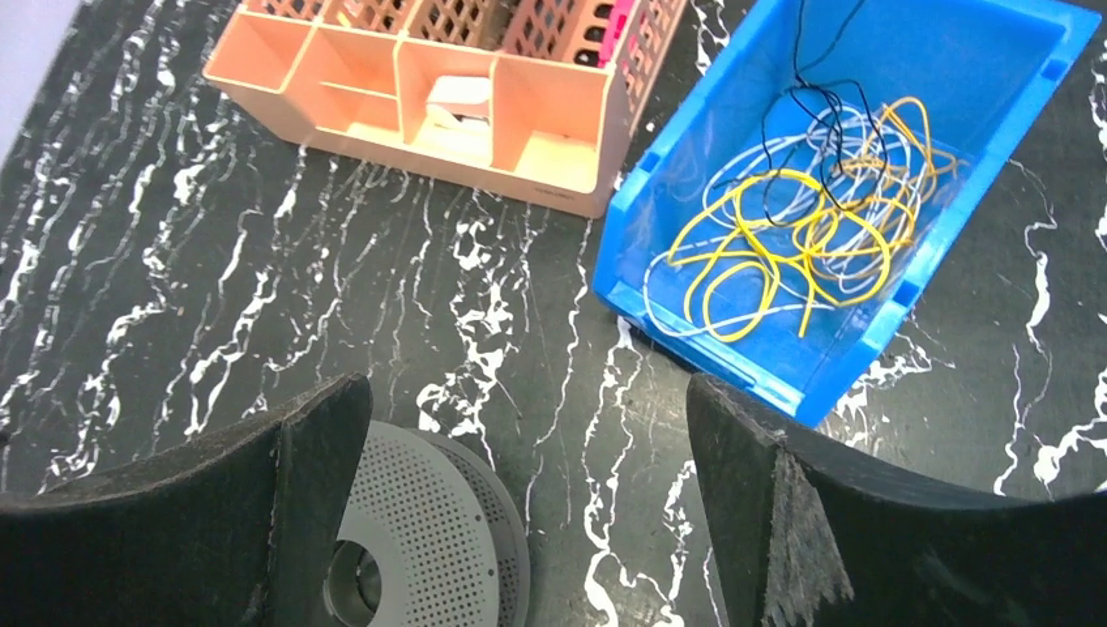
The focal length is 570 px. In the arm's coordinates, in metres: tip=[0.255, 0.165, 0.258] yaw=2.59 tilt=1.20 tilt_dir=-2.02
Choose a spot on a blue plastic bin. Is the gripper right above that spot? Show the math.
Blue plastic bin: pixel (978, 55)
Going straight down, the gripper lands at: (635, 455)
Gap right in the picture ≈ 0.211 m
Gap up in the picture ≈ 0.200 m
Picture right, in the arm's axes = (cos(yaw), sin(yaw)) = (cos(2.59), sin(2.59)) = (-0.852, 0.524)
Picture up, in the arm's axes = (-sin(yaw), cos(yaw)) = (-0.524, -0.852)
Move = gap right × picture right + gap up × picture up = 0.211 × (-0.852, 0.524) + 0.200 × (-0.524, -0.852) = (-0.285, -0.060) m
Target = tip + move = (0.255, 0.165) + (-0.285, -0.060) = (-0.030, 0.105) m
Distance to move = √((-0.285)² + (-0.060)²) = 0.291 m
Lined up (within 0.02 m)? 0.291 ≥ 0.02, so no
